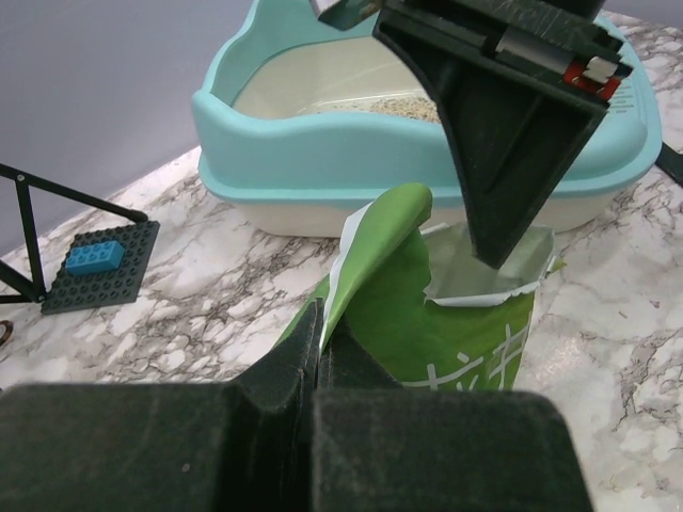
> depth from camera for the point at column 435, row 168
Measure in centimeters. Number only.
36.8
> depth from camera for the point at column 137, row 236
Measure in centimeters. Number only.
56.2
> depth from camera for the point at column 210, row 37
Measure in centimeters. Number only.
60.0
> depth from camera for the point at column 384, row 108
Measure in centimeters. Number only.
62.3
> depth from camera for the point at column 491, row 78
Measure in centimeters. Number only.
17.2
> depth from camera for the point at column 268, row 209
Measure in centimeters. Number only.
44.6
